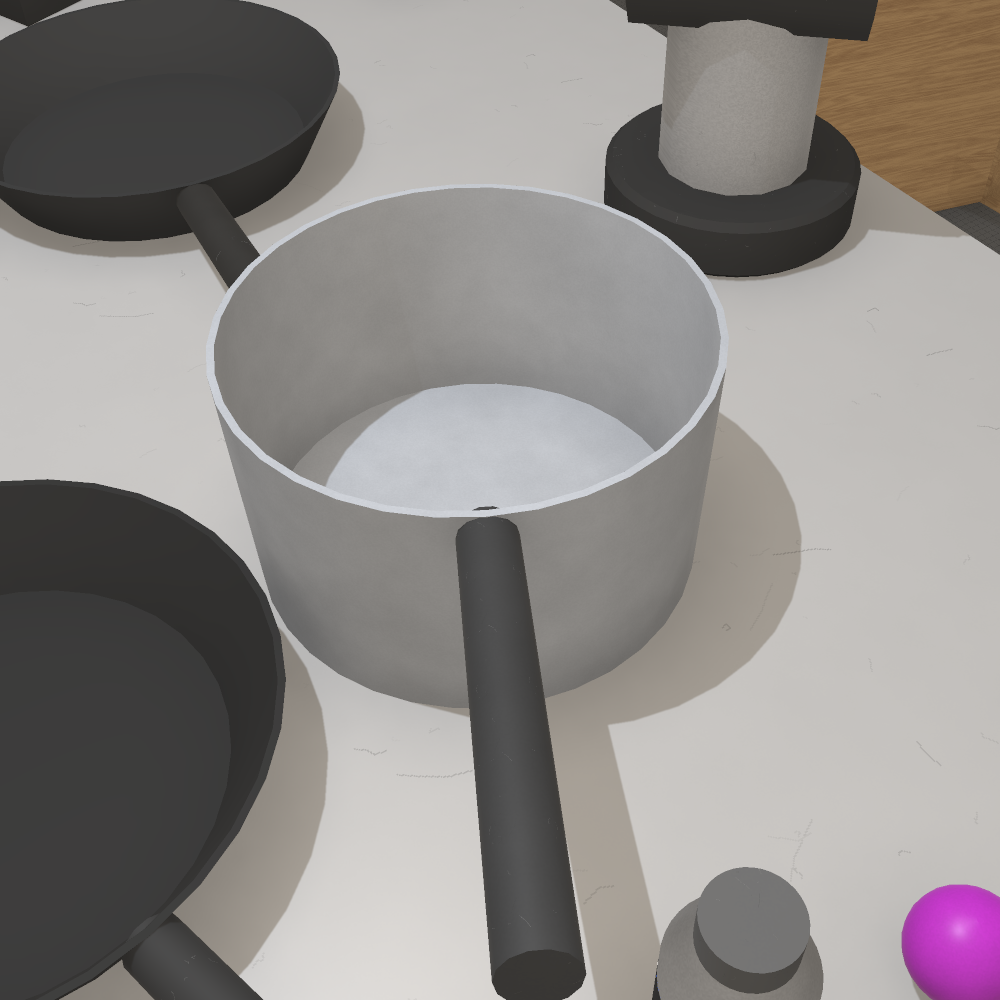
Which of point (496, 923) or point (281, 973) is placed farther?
point (281, 973)

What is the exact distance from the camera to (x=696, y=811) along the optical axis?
0.475m

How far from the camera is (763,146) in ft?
2.202

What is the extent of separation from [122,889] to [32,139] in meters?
0.535

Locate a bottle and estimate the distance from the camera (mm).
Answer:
(740, 943), 338 mm

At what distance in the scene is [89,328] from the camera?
682 mm

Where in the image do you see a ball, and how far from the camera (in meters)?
(954, 943), 0.400 meters

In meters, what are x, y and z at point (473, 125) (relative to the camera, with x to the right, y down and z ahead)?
(-0.017, -0.239, 0.816)

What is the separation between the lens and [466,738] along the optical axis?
50.0 centimetres

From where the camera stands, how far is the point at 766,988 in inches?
13.38

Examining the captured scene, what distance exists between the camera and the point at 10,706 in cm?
51.0

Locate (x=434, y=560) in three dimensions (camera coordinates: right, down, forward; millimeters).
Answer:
(-23, 21, 441)

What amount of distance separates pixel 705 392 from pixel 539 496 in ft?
0.328

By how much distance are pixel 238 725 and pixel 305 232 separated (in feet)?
0.678

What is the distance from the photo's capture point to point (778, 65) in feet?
2.094

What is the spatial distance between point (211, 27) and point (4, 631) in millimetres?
488

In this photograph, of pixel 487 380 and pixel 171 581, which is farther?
pixel 487 380

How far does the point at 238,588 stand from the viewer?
0.504 metres
